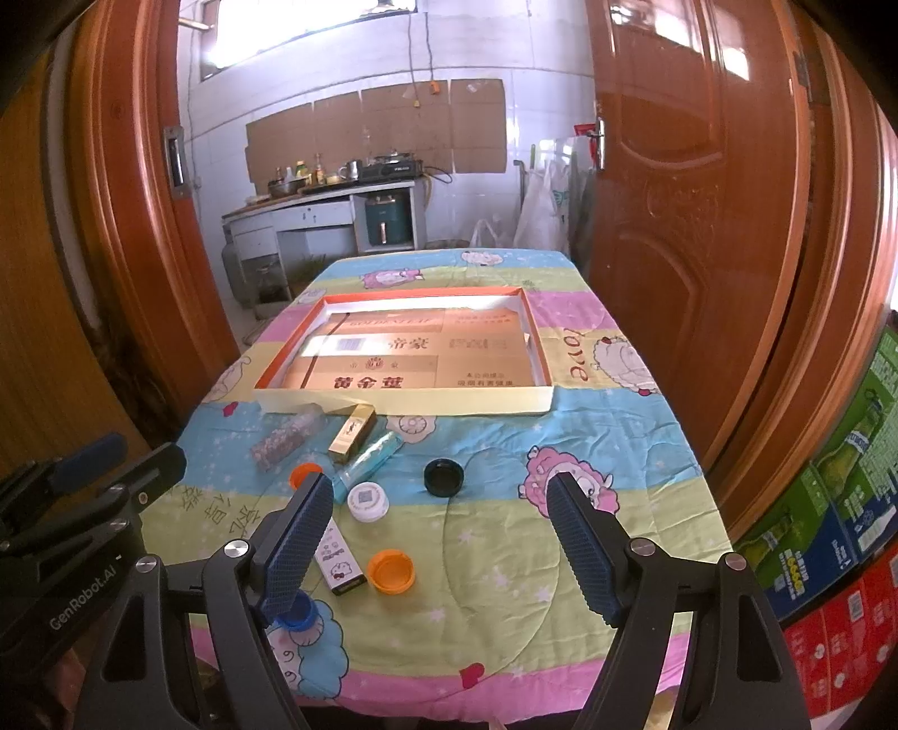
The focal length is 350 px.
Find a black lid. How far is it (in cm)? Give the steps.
Pixel: (444, 476)
Edge pixels: (423, 478), (464, 478)
Span in pixels = 464 − 423 = 41 px
Real span ≈ 3.1 cm
Distance = focal length × real span ÷ span in pixels = 350 × 3.1 ÷ 41 = 26.5 cm
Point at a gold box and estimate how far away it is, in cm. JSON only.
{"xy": [352, 434], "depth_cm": 29.2}
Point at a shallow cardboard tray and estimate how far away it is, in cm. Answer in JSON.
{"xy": [404, 402], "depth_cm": 31.7}
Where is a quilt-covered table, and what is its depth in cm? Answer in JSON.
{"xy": [562, 590], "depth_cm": 18.4}
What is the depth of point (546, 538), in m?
0.217
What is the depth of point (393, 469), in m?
0.277
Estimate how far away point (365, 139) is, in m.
1.780
